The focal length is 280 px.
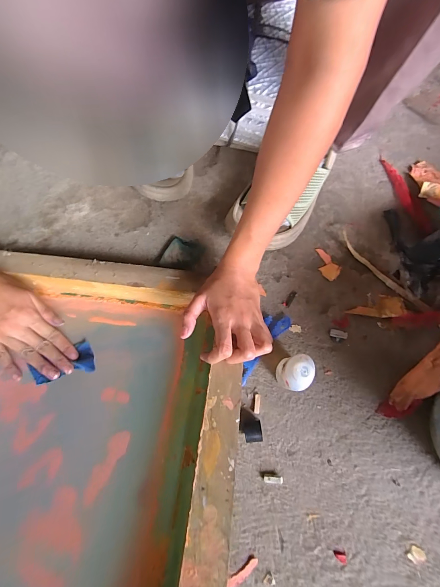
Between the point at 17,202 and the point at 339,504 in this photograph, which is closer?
the point at 339,504

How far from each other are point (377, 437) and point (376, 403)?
0.130ft

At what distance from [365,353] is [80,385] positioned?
1.202 feet

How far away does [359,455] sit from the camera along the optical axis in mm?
354

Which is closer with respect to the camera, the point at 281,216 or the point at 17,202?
the point at 281,216

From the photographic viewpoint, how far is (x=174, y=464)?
0.974ft

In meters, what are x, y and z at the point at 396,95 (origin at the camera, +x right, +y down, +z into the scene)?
(0.169, -0.189, 0.267)

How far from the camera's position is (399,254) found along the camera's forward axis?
0.405 m

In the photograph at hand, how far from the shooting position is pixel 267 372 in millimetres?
384

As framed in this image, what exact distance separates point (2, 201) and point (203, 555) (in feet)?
1.835

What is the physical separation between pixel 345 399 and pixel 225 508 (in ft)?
0.676

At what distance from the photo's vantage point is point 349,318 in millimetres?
399

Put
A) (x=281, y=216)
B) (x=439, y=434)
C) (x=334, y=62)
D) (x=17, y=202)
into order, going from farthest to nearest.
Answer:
(x=17, y=202) > (x=439, y=434) > (x=281, y=216) > (x=334, y=62)

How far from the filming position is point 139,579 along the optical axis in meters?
0.247

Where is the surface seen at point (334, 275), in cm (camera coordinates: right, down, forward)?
(16.6, -2.7, 41.1)

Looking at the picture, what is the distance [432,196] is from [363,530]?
46.3cm

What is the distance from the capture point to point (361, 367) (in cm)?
37.9

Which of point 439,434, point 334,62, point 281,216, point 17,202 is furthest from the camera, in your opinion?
point 17,202

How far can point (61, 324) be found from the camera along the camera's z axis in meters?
0.372

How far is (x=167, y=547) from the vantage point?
26.1 centimetres

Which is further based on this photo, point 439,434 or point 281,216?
point 439,434

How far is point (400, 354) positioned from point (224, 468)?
0.274m

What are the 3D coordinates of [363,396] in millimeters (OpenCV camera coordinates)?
(187, 134, 371)
